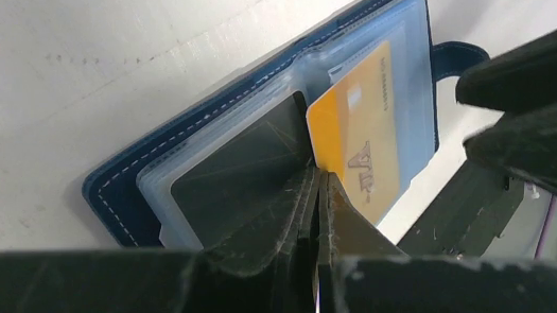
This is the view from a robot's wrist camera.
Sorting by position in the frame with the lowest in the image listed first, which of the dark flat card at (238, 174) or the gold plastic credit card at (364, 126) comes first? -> The dark flat card
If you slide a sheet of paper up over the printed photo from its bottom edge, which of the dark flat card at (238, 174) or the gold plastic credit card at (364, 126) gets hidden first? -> The dark flat card
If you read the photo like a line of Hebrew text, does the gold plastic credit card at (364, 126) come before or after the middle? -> Before
